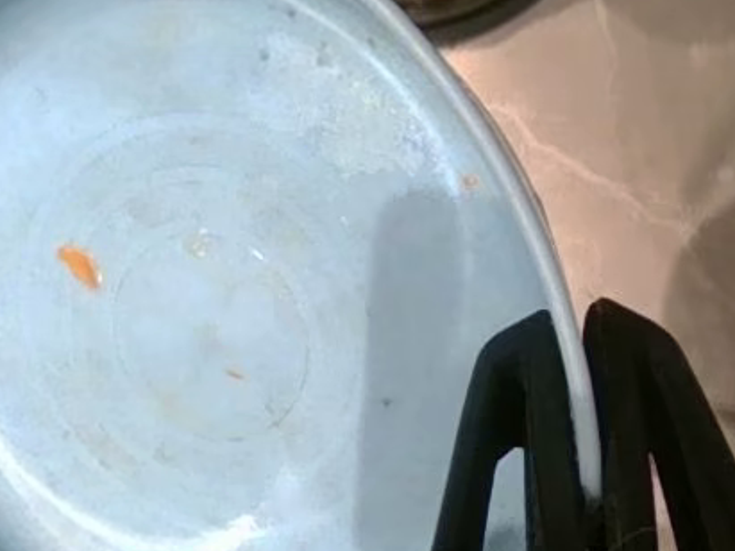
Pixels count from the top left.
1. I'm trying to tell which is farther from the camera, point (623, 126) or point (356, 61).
point (623, 126)
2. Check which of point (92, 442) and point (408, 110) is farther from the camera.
point (92, 442)
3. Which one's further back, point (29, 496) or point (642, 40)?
point (642, 40)
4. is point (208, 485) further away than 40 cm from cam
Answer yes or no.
no
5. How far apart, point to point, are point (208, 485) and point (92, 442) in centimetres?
1.8
